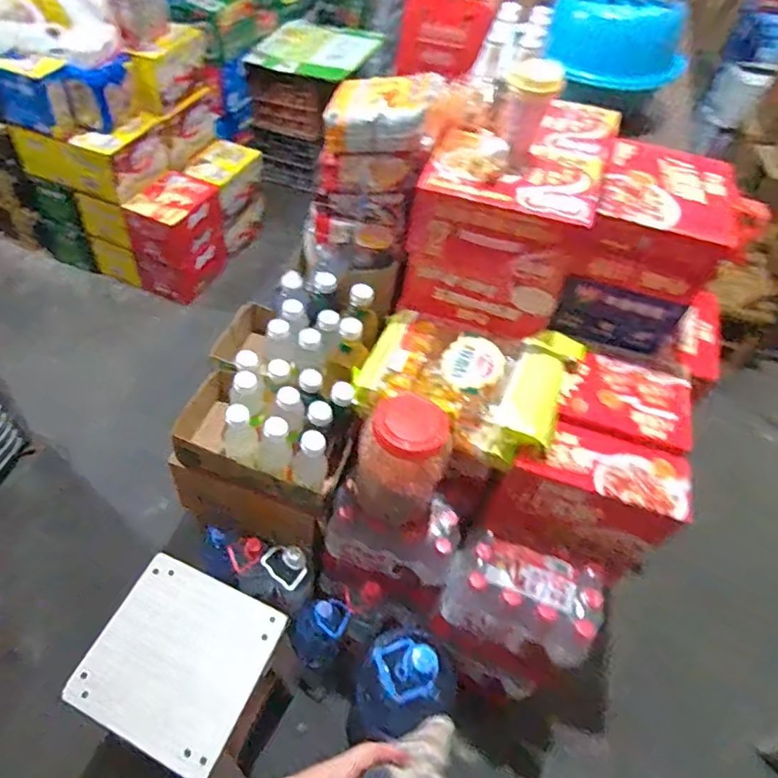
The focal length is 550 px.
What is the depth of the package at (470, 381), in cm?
101.8
